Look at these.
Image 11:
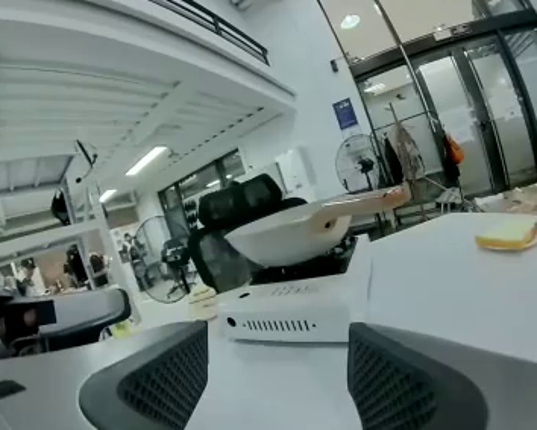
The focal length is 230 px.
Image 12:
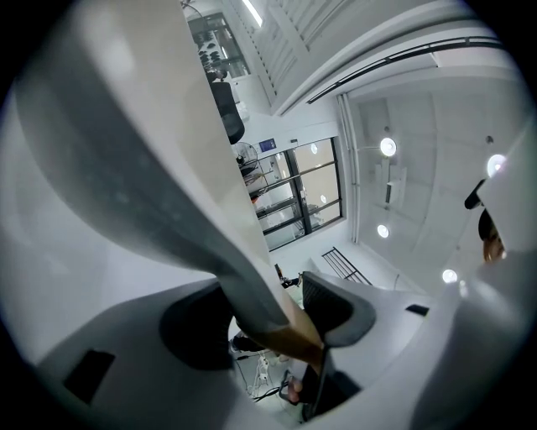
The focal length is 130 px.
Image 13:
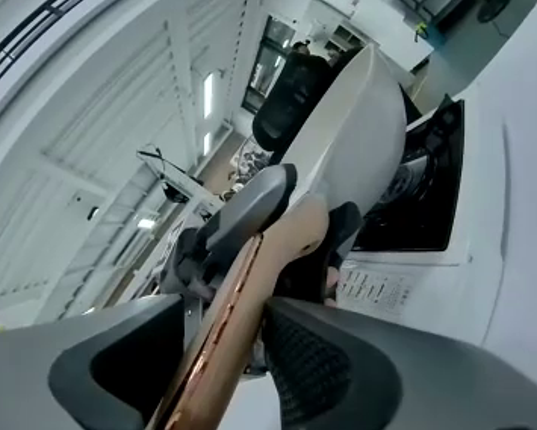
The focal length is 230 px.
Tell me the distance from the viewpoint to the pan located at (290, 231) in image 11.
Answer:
0.39 m
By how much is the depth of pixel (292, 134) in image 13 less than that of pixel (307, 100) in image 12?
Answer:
1.32 m
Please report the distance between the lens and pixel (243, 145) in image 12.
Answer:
3.01 m
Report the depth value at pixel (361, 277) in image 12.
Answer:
4.02 m
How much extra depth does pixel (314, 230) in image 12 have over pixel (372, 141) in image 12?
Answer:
2.24 m
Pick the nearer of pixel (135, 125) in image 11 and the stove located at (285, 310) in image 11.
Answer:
the stove located at (285, 310) in image 11
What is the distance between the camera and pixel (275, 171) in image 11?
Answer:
3.78 m
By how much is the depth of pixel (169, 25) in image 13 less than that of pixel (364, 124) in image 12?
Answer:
1.35 m
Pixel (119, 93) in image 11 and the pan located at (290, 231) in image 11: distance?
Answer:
2.75 m
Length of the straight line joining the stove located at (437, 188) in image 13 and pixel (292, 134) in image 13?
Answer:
0.58 m
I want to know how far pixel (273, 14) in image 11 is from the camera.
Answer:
3.49 m
